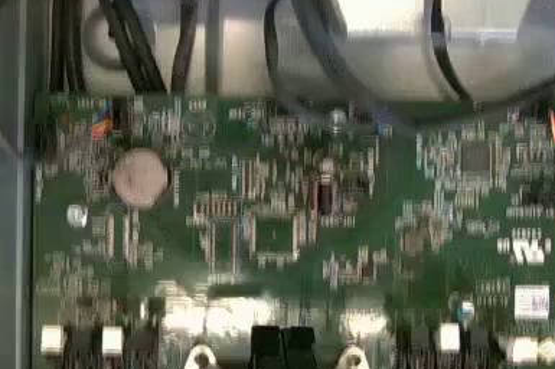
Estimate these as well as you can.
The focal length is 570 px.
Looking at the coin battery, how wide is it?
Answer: 2.0 centimeters
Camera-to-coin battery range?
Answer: 20.4 centimeters
